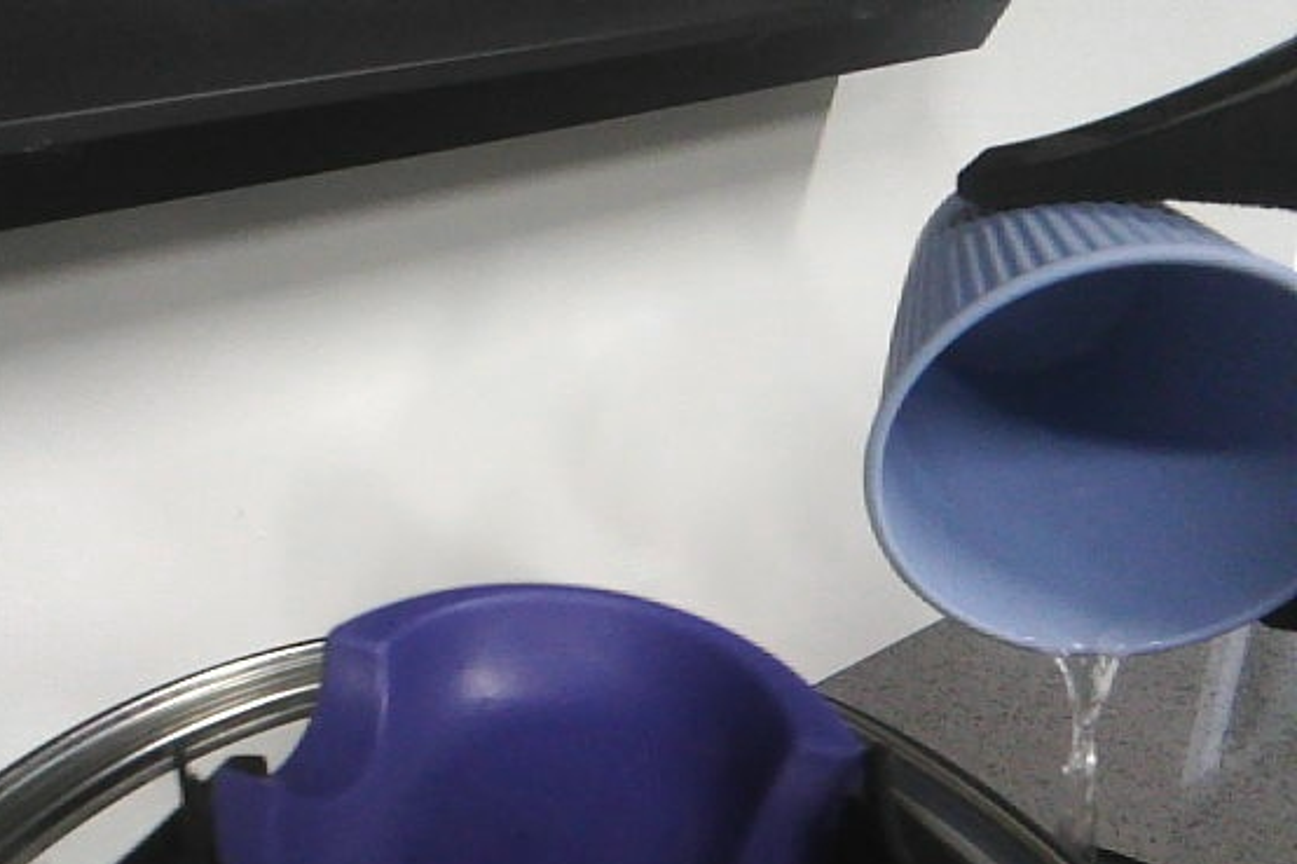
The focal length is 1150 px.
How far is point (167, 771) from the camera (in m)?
0.206
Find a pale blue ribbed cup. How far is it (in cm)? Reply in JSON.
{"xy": [1080, 457], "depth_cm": 26.4}
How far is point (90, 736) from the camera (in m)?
0.199
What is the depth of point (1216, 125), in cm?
22.3
